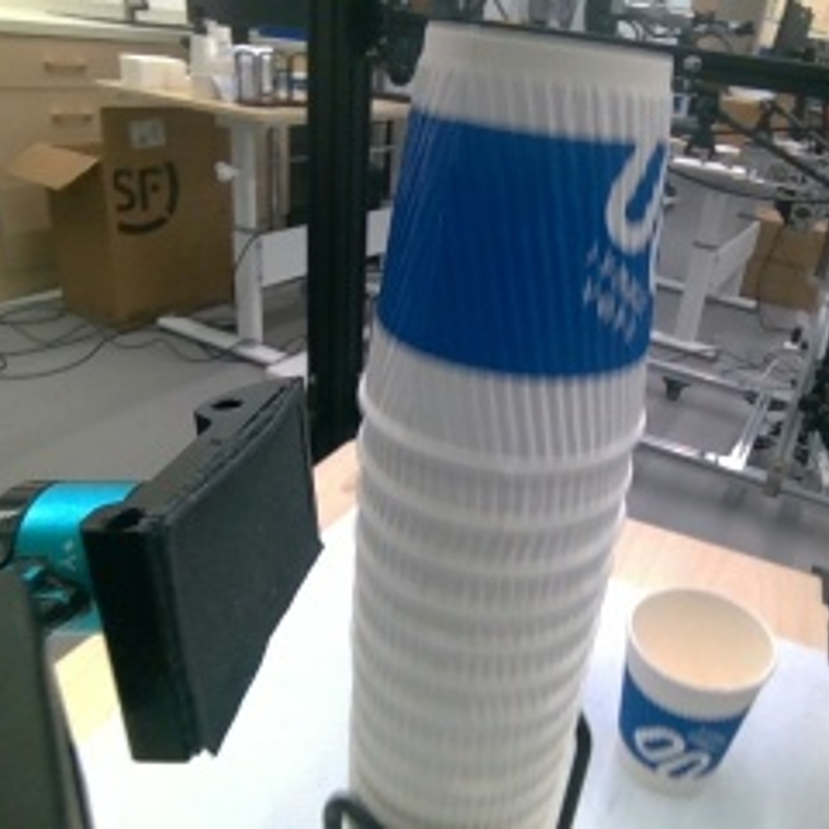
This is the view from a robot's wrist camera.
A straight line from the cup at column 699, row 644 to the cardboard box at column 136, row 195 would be 7.5 feet long.
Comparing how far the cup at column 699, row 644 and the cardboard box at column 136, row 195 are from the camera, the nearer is the cup.
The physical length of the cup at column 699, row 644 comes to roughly 0.3 feet.
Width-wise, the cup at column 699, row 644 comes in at 0.2 feet.
